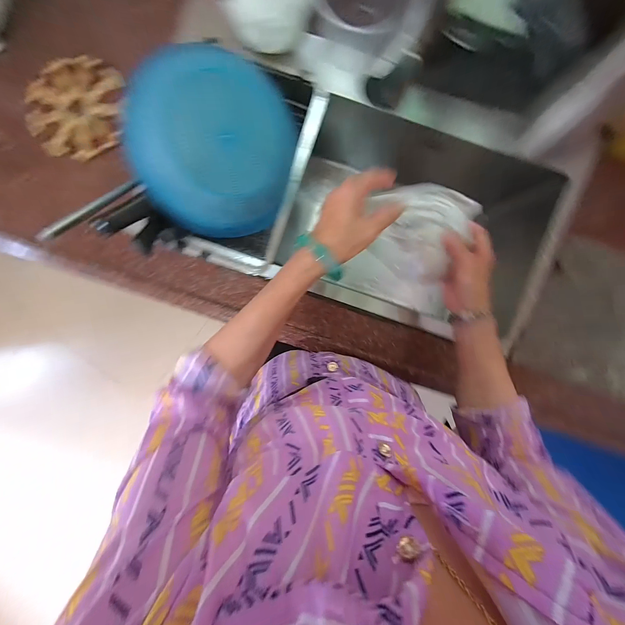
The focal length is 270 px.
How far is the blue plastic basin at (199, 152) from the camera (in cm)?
39.0
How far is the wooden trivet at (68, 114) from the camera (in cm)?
44.7
